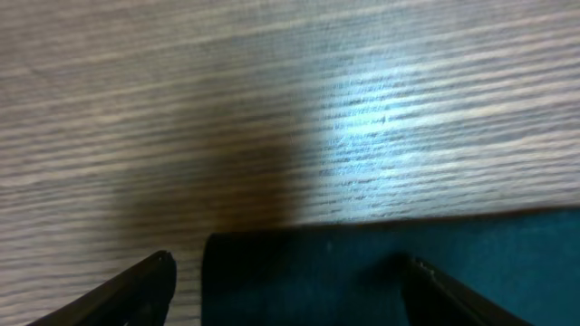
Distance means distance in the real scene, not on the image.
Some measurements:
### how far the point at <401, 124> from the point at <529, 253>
Approximately 2.6 inches.

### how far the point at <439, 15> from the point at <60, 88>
Approximately 5.7 inches.

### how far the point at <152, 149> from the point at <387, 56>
Approximately 3.7 inches.

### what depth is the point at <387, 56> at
4.3 inches, roughly.

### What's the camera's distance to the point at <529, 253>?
Estimated at 4.2 inches.

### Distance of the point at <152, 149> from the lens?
I'd say 4.4 inches.

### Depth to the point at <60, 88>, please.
Estimated at 4.4 inches.

